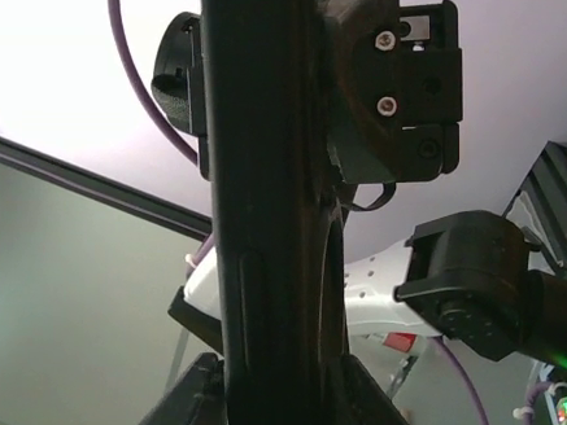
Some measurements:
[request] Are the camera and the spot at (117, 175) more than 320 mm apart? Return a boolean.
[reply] True
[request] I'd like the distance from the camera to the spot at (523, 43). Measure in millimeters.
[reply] 575
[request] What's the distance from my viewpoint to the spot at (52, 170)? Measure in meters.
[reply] 0.792
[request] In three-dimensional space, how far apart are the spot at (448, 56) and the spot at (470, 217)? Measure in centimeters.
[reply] 20.0
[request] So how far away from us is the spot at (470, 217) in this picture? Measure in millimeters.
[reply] 364
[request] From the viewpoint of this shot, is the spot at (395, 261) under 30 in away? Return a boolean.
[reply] True
